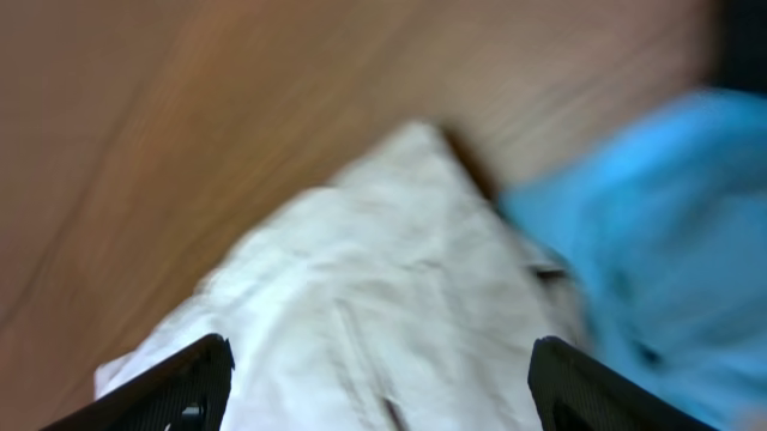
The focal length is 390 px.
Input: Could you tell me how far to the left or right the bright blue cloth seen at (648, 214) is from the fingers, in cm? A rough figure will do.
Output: Best guess: 12 cm right.
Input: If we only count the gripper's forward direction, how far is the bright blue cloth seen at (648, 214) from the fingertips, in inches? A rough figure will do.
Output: Approximately 3 in.
